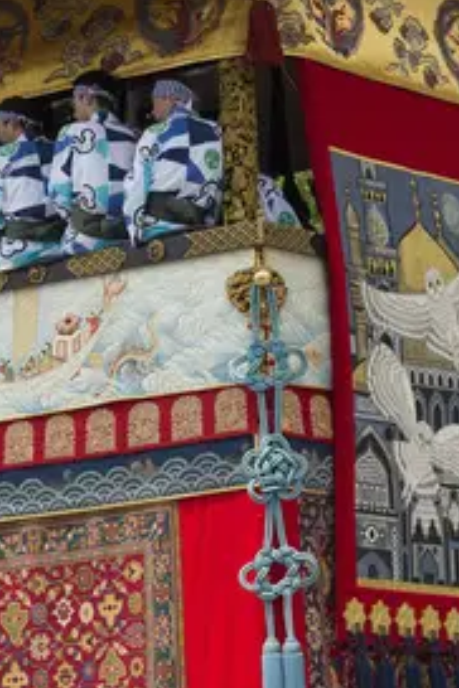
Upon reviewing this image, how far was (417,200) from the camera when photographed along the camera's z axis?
47.2ft

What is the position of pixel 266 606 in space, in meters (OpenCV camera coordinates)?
(0.15, 1.05, 13.12)

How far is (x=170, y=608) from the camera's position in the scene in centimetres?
1352

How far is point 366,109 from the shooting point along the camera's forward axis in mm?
14229

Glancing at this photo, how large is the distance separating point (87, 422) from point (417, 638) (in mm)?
1682

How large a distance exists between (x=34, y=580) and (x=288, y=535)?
1.33 metres

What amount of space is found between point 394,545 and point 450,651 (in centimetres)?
62

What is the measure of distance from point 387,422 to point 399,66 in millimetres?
1657

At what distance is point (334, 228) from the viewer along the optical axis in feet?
45.1

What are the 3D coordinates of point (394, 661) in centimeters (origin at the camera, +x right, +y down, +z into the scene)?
(70, 134, 1382)

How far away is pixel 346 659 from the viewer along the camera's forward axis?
13547 millimetres

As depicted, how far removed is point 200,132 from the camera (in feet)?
45.3

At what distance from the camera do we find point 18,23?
14.6 meters

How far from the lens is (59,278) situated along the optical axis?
14.0 metres

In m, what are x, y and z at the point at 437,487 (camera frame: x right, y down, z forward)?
(0.90, 0.62, 14.15)

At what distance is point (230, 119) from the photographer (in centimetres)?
1387

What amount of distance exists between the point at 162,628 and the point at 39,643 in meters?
0.68

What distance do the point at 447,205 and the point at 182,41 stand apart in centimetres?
146
